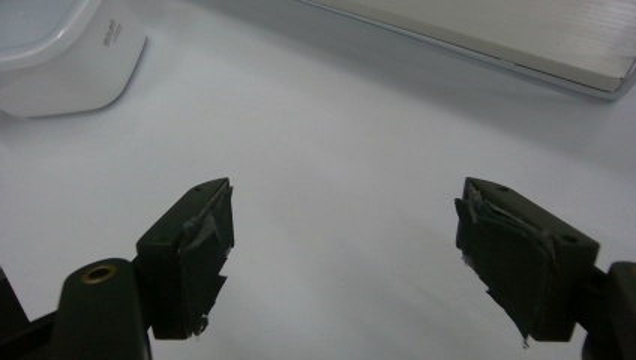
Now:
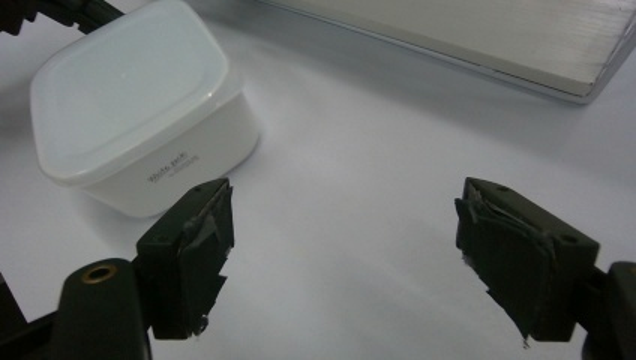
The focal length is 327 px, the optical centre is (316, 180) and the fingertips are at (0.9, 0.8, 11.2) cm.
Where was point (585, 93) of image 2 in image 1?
[614, 89]
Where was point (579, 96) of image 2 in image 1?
[607, 92]
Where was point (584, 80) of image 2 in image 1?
[614, 74]
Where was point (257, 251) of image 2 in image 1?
[254, 247]
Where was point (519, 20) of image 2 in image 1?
[542, 11]
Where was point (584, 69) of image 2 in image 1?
[613, 63]
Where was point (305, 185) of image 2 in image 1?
[302, 179]
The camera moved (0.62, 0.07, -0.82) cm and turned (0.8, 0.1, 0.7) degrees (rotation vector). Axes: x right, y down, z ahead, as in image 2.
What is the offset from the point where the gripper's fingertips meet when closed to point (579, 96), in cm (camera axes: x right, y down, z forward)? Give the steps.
In image 1: (607, 92)
Lens distortion: small
Without the rotation = (607, 92) rotated by (-0.8, -0.1, -0.7) degrees = (604, 93)
Shift in x = 604 - 579 = 25 px
Pixels from centre = 604 - 316 = 288 px
Depth = (focal length · move right - pixels from centre · move ahead) / shift = (327 · 0.62 - 288 · (-0.82)) / 25 = (202.74 - (-236.16)) / 25 = 438.9 / 25 = 17.6 cm
Right of the camera ≈ 14.3 cm
Down from the camera ≈ -4.6 cm
From the fingertips = (right, down, depth) - fingertips = (14.3, -4.6, 17.6) - (0.9, 0.8, 11.2) = (13.4, -5.4, 6.4) cm
If I closed now, would that point be between the fingertips? no
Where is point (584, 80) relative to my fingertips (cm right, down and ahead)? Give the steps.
In image 1: (614, 74)
Lens distortion: small
Without the rotation = (614, 74) rotated by (-0.8, -0.1, -0.7) degrees = (610, 76)
Shift in x = 610 - 584 = 26 px
Pixels from centre = 610 - 316 = 294 px
Depth = (focal length · move right - pixels from centre · move ahead) / shift = (327 · 0.62 - 294 · (-0.82)) / 26 = (202.74 - (-241.08)) / 26 = 443.82 / 26 = 17.1 cm
Right of the camera ≈ 14.2 cm
Down from the camera ≈ -5.3 cm
From the fingertips = (right, down, depth) - fingertips = (14.2, -5.3, 17.1) - (0.9, 0.8, 11.2) = (13.3, -6.1, 5.9) cm
If I closed now, would that point be between the fingertips? no
